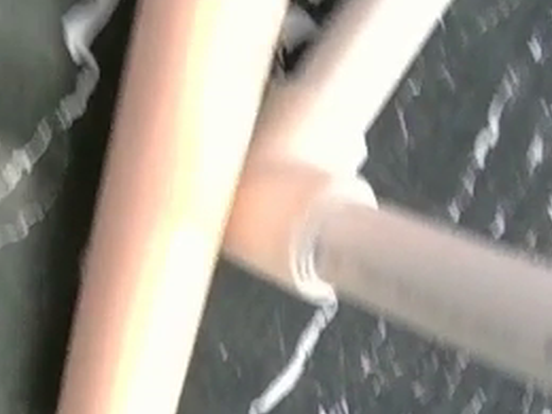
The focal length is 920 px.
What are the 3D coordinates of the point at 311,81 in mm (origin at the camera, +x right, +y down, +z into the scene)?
(10, -34, 265)

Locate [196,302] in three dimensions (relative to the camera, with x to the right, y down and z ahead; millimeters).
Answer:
(-21, 26, 242)

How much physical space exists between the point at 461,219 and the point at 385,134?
0.068 meters

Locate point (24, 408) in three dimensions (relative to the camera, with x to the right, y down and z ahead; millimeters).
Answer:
(-70, 56, 248)

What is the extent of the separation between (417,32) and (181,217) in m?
0.098

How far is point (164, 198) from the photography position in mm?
226

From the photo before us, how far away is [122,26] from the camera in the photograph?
240 mm

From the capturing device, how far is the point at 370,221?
0.229 meters

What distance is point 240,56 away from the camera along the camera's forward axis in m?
0.224

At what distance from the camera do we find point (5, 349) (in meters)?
0.239

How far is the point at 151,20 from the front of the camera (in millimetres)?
223

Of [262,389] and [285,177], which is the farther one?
[262,389]

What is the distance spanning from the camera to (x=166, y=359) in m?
0.239

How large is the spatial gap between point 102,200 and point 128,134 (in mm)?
19

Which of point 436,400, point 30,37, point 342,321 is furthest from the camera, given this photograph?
point 436,400

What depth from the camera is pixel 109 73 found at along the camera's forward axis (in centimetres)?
24.1

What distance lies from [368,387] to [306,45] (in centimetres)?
14.3

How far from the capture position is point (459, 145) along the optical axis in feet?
1.171

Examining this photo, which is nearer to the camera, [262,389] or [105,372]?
[105,372]

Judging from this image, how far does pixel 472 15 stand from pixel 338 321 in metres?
0.119

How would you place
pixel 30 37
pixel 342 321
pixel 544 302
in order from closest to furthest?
pixel 544 302 < pixel 30 37 < pixel 342 321

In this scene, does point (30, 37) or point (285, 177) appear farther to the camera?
point (285, 177)

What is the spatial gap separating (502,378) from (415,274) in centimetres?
24.3
